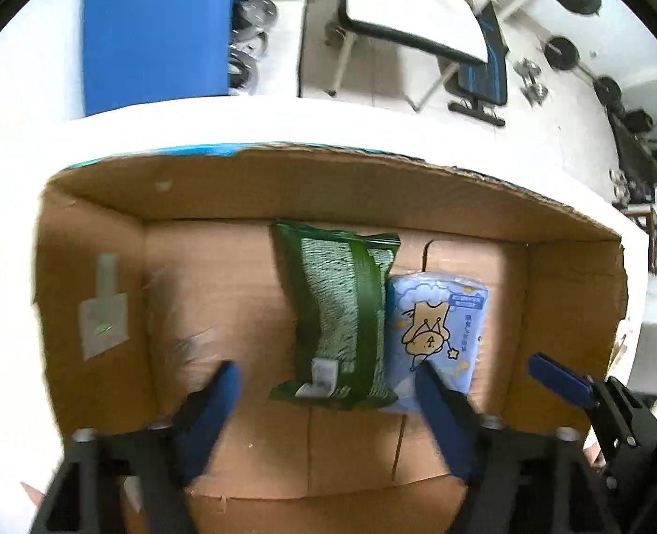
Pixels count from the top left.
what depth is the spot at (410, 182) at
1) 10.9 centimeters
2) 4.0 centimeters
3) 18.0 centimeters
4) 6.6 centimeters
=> 1
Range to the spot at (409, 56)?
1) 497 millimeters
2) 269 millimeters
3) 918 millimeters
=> 3
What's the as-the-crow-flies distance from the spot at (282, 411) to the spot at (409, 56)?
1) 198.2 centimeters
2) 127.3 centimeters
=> 2
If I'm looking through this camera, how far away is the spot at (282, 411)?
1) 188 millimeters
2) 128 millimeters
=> 1
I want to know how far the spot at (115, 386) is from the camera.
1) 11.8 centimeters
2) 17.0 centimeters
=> 1
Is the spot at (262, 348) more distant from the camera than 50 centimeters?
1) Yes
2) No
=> 2
